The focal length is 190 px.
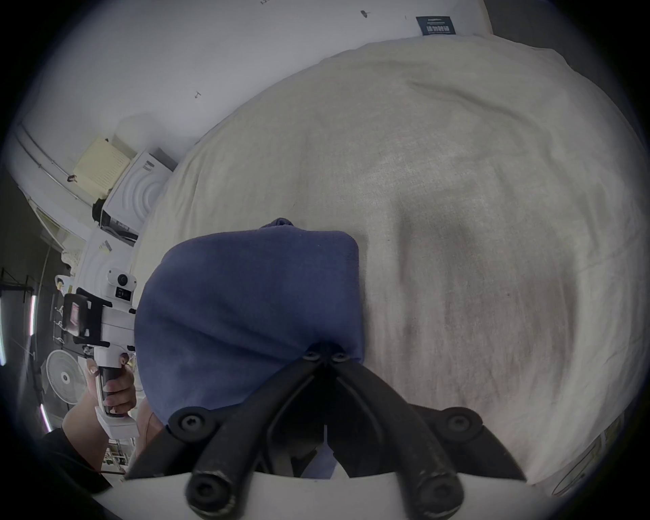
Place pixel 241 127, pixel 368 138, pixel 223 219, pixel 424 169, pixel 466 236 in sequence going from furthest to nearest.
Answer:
pixel 241 127 > pixel 223 219 > pixel 368 138 > pixel 424 169 > pixel 466 236

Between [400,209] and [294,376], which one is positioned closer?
[294,376]

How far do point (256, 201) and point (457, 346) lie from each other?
21.7cm

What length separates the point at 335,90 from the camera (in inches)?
9.23

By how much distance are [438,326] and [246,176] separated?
26.8 cm

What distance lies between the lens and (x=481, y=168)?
0.315 ft

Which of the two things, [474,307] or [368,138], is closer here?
[474,307]

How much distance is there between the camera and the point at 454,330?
8.1 centimetres

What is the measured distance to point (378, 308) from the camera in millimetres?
106

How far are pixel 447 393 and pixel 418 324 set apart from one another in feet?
0.14

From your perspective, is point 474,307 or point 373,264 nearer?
point 474,307

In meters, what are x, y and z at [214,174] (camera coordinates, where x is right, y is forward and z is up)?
(-0.212, 0.307, 0.165)

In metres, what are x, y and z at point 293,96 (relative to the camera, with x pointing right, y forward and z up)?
(-0.069, 0.315, 0.355)

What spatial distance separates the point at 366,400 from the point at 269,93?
79.0 centimetres

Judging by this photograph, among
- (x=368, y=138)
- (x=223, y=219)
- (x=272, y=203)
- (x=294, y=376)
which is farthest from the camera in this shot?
(x=223, y=219)

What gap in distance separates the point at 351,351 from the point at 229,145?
0.47 m

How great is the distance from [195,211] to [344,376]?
33.9 cm

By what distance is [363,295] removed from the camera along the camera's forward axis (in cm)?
11.1

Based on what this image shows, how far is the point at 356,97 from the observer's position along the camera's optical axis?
0.20 meters

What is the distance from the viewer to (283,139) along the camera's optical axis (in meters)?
0.23

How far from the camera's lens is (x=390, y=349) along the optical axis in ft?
0.31

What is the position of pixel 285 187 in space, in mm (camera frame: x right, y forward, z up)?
(-40, 182, 73)

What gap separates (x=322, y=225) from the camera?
0.14 meters
